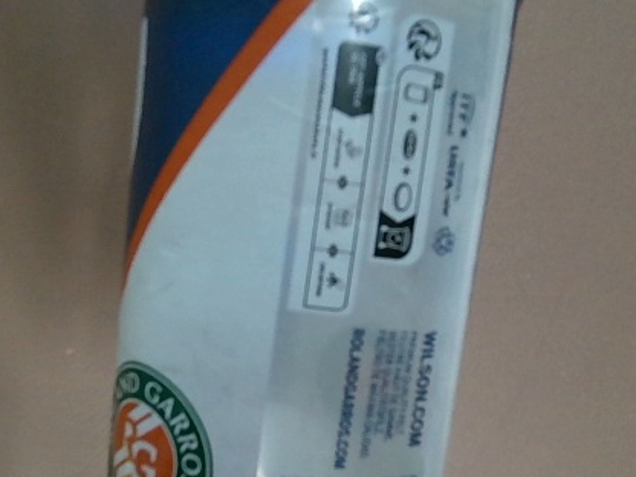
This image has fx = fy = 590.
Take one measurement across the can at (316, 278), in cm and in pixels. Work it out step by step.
Actual size ≈ 6.3 cm
Opposite edges: (126, 263), (470, 291)
Size in the image = √((470 − 126)² + (291 − 263)²) = 345 px
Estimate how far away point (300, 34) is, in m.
0.09
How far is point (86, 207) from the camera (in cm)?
19.5
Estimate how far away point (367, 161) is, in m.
0.10
